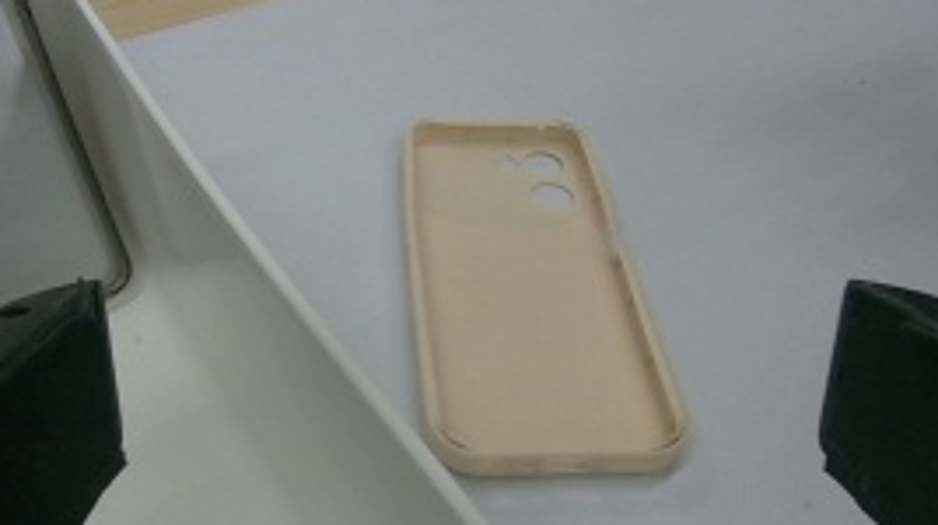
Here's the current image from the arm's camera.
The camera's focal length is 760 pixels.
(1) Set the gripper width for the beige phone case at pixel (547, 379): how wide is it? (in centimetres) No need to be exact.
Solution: 9 centimetres.
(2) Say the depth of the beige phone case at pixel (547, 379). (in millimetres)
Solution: 254 millimetres.
